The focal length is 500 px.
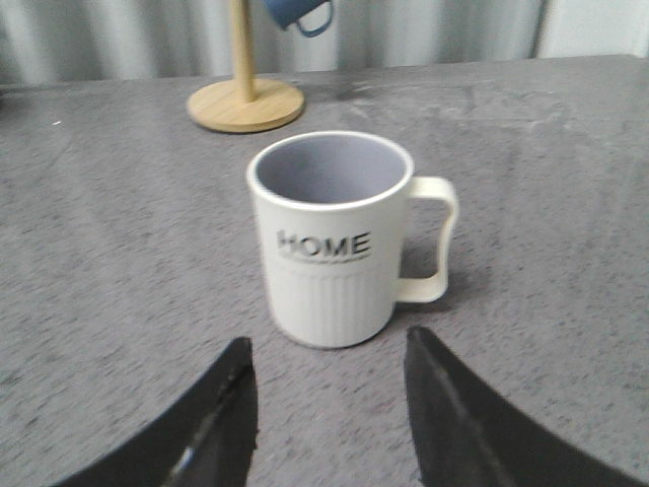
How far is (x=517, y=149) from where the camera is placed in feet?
1.560

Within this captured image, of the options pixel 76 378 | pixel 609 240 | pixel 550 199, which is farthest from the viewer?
pixel 550 199

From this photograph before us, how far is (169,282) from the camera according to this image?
13.23 inches

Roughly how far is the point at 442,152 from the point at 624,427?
0.290m

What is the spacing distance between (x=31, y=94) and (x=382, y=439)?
613 mm

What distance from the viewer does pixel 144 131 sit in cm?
53.3

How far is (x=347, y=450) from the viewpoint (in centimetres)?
23.7

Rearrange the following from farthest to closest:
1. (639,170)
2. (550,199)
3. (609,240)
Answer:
(639,170) → (550,199) → (609,240)

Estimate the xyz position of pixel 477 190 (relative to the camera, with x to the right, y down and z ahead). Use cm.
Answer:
(13.0, -3.5, 41.9)

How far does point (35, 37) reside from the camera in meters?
0.652

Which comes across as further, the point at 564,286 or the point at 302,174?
the point at 564,286

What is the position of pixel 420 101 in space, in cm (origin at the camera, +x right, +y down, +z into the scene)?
(11.4, -14.9, 57.6)

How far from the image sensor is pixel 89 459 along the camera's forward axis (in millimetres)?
237

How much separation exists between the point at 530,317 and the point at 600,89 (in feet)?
1.351

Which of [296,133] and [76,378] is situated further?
[296,133]

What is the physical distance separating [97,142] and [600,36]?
2.110 ft

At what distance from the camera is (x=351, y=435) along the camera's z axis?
24.3 cm

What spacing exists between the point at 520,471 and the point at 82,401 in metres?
0.257

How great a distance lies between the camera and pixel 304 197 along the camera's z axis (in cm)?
30.8

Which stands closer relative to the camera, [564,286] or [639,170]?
[564,286]

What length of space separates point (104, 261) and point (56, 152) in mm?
203

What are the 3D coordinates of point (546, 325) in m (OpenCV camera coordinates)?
(0.133, 0.055, 0.297)

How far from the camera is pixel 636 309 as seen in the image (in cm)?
30.5
